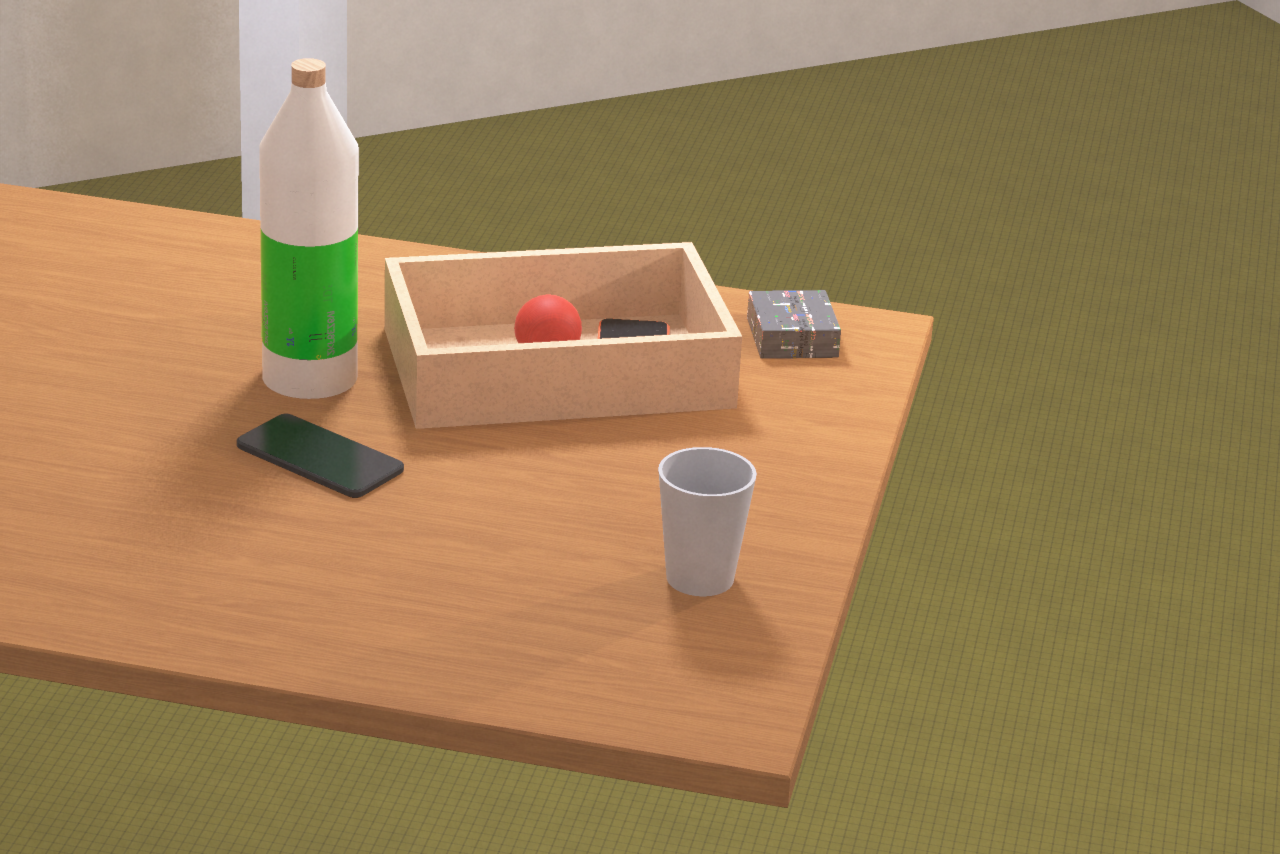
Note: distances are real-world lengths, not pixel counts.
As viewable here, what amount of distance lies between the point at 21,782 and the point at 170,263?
0.932 meters

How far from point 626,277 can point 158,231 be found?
1.641 feet

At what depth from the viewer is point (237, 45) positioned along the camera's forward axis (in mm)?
5193

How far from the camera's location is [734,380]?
2.770 meters

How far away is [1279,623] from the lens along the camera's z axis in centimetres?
410.9

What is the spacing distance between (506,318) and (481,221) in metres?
2.222

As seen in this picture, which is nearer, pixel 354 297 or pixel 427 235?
pixel 354 297

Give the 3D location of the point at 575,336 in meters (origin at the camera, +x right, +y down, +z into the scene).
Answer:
(-0.060, -0.085, 2.817)

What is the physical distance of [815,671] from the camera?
2.406 metres

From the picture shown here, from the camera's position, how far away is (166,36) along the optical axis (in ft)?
16.804

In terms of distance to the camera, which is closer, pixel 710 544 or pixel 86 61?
pixel 710 544

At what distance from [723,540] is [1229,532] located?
2.008 meters

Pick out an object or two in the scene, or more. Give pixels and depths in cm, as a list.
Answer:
- box [793,324]: 287.2 cm
- cup [704,517]: 244.8 cm

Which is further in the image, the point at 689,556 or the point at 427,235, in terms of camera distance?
the point at 427,235

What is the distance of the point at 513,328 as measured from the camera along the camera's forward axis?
2.897 metres

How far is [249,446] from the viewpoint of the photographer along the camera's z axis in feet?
8.736

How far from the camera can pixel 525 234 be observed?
5070 mm

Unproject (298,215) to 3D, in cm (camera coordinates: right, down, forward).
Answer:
(-30.3, -18.8, 267.1)
